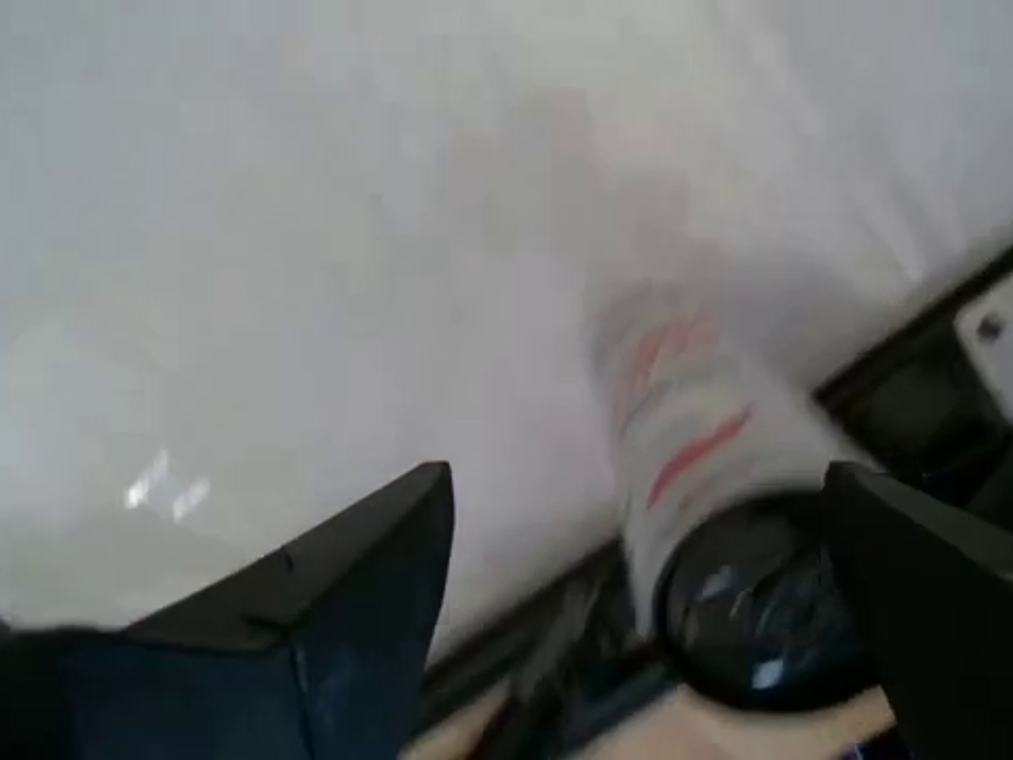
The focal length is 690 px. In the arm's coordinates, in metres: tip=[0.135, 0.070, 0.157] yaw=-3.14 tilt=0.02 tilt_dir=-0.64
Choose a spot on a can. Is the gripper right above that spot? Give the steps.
Can: at (727, 446)
Where the gripper would land: (617, 279)
Error right in the image ~ 0.018 m
Error up in the image ~ -0.006 m
Image right, in the arm's axes = (cos(yaw), sin(yaw)) = (cos(-3.14), sin(-3.14)) = (-1.000, -0.002)
Image up, in the arm's axes = (-sin(yaw), cos(yaw)) = (0.002, -1.000)
Move = error right * image right + error up * image up = 0.018 * (-1.000, -0.002) + (-0.006) * (0.002, -1.000) = (-0.018, 0.006) m
New position = tip + move = (0.135, 0.070) + (-0.018, 0.006) = (0.117, 0.076) m
Length of the move = sqrt((-0.018)**2 + 0.006**2) = 0.019 m
Lined up (within 0.02 m)? 0.019 < 0.02, so yes
